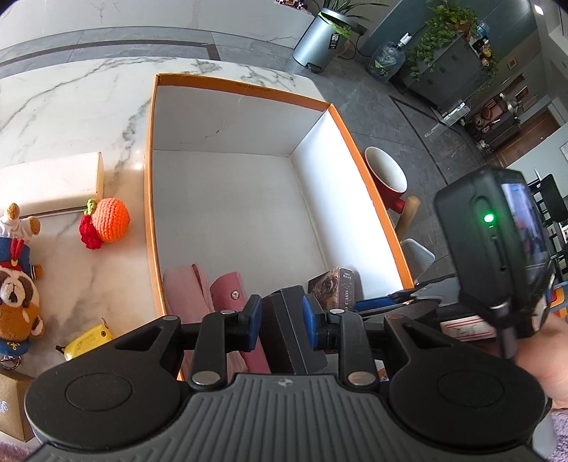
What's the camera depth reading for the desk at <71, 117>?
around 24 centimetres

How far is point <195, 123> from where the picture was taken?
around 26 centimetres

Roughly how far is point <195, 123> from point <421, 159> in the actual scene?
around 177 centimetres

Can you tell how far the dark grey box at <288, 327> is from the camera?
around 20 centimetres

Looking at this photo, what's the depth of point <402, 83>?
around 207 centimetres

